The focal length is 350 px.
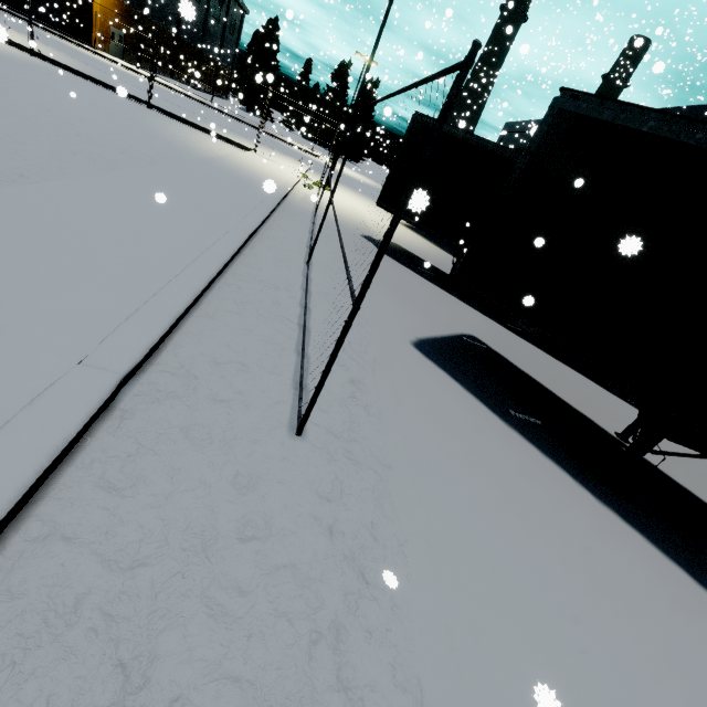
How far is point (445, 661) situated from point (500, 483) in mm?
2205

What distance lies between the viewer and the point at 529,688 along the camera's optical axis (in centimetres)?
244

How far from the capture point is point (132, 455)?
8.30 feet

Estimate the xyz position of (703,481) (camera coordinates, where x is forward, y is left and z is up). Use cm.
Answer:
(680, -673, -246)

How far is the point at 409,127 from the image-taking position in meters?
10.8

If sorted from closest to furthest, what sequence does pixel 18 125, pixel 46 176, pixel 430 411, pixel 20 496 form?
pixel 20 496 < pixel 430 411 < pixel 46 176 < pixel 18 125

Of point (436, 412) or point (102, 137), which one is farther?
point (102, 137)

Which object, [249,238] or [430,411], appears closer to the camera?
[430,411]

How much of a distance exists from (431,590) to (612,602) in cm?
205

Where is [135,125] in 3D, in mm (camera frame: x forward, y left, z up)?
(12523, 7729, 8082)

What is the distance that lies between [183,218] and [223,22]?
82.4 metres

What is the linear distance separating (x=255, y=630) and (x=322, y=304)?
477 centimetres

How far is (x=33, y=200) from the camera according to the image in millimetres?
4738

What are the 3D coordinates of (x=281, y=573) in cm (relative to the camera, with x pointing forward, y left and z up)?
(229, 47, -143)

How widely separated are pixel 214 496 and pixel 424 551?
179 centimetres

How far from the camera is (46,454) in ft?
7.02

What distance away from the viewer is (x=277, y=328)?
190 inches

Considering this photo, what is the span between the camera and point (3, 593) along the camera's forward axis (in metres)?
1.71

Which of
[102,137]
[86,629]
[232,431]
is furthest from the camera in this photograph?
[102,137]

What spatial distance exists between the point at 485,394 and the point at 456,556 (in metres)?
3.41

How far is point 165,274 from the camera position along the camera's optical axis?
4.51 meters

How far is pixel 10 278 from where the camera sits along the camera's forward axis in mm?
3316
